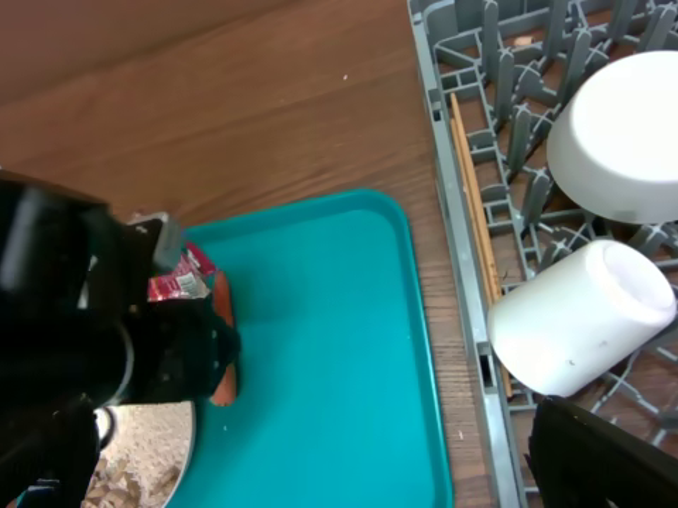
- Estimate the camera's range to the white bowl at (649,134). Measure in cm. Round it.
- 29 centimeters
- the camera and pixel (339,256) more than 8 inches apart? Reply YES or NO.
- YES
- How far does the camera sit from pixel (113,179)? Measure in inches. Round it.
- 22 inches
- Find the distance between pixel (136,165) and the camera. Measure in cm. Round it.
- 55 centimeters
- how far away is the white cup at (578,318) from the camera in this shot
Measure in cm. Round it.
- 26 centimeters
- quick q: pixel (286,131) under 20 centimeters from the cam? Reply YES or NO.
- NO
